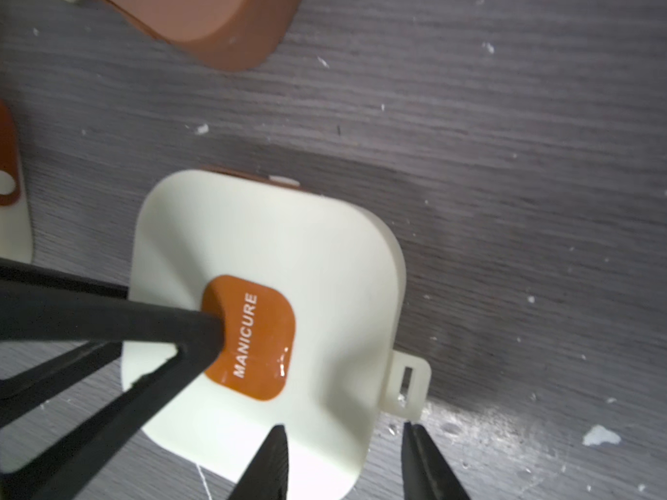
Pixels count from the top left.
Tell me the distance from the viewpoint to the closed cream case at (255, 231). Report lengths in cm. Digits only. 11.5
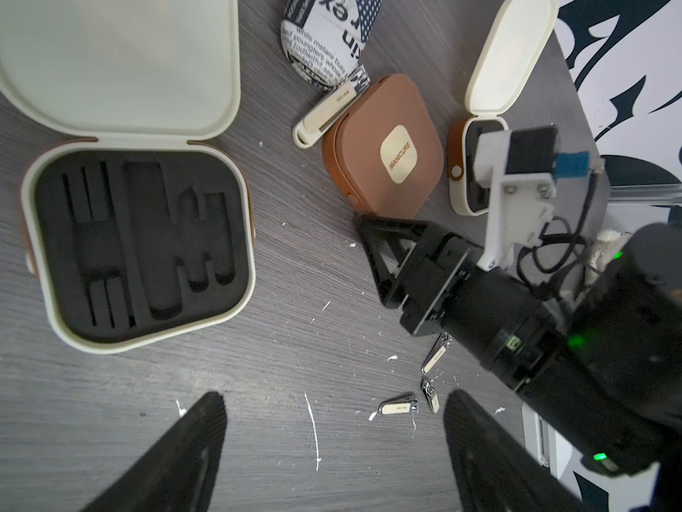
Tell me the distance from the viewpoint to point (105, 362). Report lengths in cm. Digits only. 16.6
